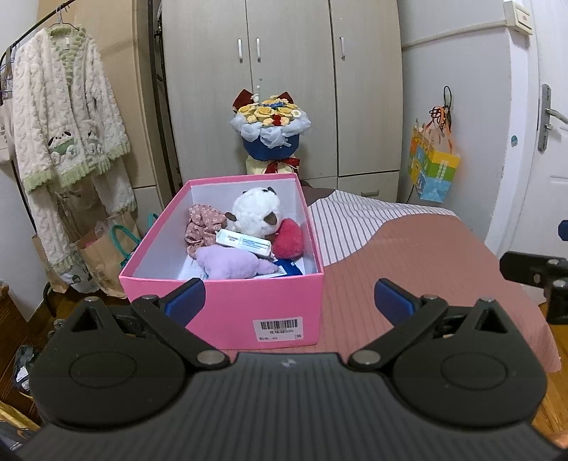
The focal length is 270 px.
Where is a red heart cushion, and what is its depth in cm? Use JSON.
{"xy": [289, 238], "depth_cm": 39.2}
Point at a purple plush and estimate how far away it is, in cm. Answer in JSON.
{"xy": [231, 264], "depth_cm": 32.0}
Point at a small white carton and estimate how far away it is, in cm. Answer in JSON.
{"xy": [245, 243], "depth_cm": 36.4}
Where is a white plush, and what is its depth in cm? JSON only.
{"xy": [257, 213], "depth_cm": 36.5}
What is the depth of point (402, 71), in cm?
101.0
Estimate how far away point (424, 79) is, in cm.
91.1
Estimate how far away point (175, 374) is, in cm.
5.1
